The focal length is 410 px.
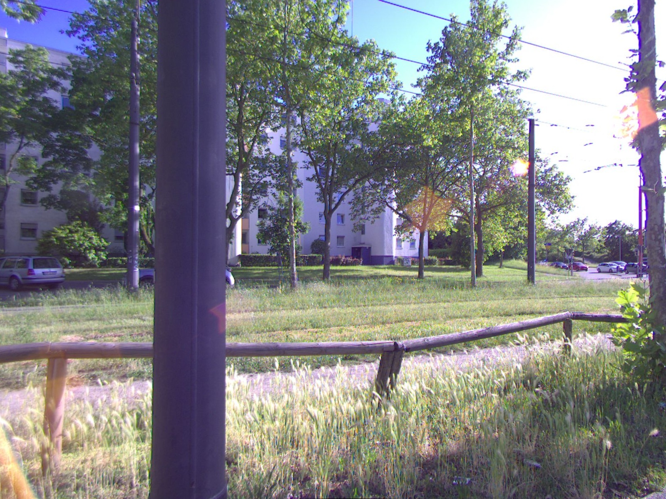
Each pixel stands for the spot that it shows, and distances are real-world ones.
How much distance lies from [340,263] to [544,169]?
20.6 m

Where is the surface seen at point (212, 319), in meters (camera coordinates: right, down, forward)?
(-2.30, 1.30, 7.96)

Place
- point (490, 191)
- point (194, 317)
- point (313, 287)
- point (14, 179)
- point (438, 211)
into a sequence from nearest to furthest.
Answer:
point (194, 317) → point (313, 287) → point (14, 179) → point (490, 191) → point (438, 211)

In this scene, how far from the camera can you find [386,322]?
8343 millimetres

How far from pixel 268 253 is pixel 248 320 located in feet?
114

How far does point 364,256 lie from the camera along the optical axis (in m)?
52.1

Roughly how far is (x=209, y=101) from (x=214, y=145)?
268 millimetres

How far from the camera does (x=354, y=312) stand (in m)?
9.29

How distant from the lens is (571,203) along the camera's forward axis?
103 feet

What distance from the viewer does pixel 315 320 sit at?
27.6ft

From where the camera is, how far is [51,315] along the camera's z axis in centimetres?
913

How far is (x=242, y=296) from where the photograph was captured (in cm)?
1147

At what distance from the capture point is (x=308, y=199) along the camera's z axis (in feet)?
166

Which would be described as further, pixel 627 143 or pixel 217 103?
pixel 627 143

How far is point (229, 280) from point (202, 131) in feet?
42.1

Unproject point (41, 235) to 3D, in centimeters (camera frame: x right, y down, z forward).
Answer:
(-2262, -102, 3302)

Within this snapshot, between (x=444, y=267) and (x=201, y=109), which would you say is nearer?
(x=201, y=109)

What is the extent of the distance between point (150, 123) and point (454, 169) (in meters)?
30.3

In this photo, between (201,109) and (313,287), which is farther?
(313,287)

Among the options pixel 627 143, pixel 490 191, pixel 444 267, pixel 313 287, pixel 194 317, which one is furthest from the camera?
pixel 444 267

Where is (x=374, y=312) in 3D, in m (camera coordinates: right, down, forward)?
(0.97, 1.40, 9.47)

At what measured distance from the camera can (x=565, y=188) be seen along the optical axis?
30.2 m

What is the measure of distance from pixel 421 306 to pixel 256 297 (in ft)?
15.3
